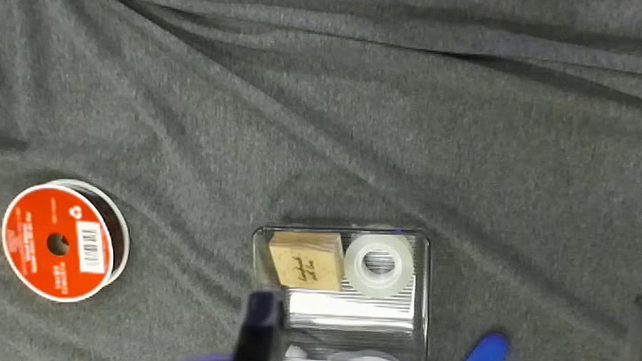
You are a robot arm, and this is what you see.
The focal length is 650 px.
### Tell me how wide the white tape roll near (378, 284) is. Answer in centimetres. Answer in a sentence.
The true width of the white tape roll near (378, 284) is 5.3 cm.

